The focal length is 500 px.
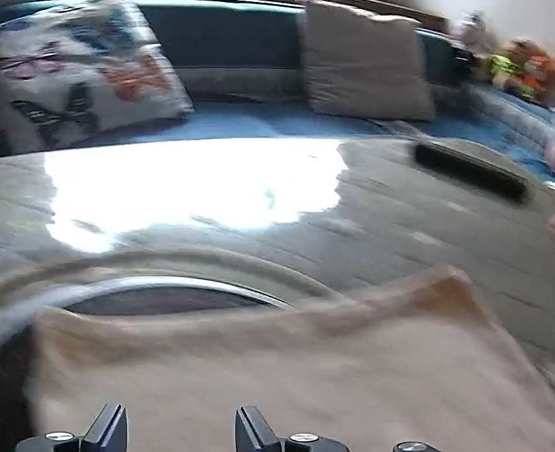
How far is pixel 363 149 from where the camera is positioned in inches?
23.46

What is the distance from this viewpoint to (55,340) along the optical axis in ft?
0.745

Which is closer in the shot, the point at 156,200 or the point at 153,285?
the point at 153,285

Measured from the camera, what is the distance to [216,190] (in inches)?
16.94

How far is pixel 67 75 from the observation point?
128.0 centimetres

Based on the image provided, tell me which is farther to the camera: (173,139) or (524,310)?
(173,139)

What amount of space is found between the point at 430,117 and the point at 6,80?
164.5cm

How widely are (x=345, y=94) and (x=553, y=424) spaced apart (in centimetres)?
178.9

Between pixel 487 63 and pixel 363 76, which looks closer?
pixel 363 76

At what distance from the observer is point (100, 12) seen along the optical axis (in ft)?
4.615

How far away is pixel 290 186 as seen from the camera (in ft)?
1.518

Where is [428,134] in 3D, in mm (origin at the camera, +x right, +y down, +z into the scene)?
(596, -365, 1879)

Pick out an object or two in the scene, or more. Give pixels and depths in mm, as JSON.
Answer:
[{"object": "beige garment", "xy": [312, 361], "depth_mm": 268}, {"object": "beige cushion", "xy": [366, 66], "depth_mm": 1944}, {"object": "butterfly pillow", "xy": [71, 80], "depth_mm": 1279}]

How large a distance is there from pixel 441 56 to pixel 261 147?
1.999 m

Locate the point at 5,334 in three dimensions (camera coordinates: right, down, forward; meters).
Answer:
(-0.151, 0.058, 0.244)

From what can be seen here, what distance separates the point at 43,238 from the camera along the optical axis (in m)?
0.327

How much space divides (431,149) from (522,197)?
131mm

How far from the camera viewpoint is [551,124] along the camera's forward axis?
6.114ft
